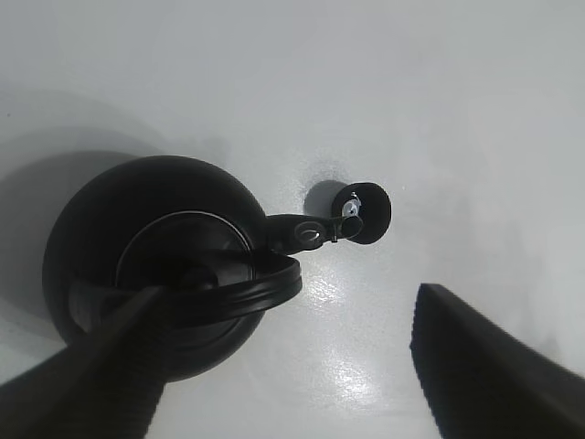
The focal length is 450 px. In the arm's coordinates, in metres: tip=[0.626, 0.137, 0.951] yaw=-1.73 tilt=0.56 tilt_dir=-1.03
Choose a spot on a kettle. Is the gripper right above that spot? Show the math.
Kettle: at (146, 264)
Spot straight below the gripper: (184, 258)
Gap right in the image ~ -0.017 m
Gap up in the image ~ -0.002 m
Image right, in the arm's axes = (cos(yaw), sin(yaw)) = (cos(-1.73), sin(-1.73)) = (-0.159, -0.987)
Image up, in the arm's axes = (-sin(yaw), cos(yaw)) = (0.987, -0.159)
Move = gap right * image right + gap up * image up = -0.017 * (-0.159, -0.987) + (-0.002) * (0.987, -0.159) = (0.001, 0.017) m
New position = tip + move = (0.626, 0.137) + (0.001, 0.017) = (0.627, 0.154) m
Distance to move = sqrt(0.001**2 + 0.017**2) = 0.017 m
Lined up (within 0.02 m)? 0.017 < 0.02, so yes
